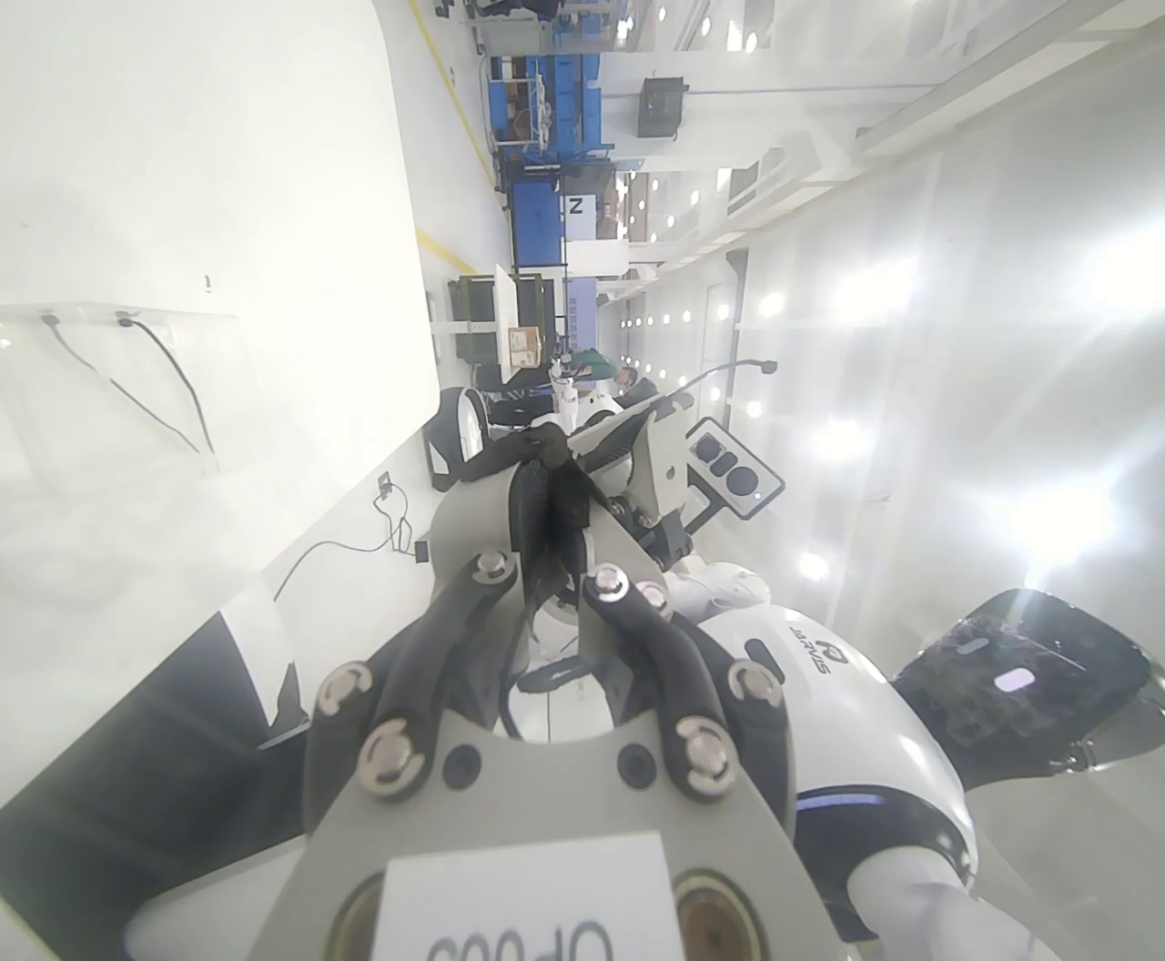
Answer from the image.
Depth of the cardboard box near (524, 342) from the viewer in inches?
101.8in
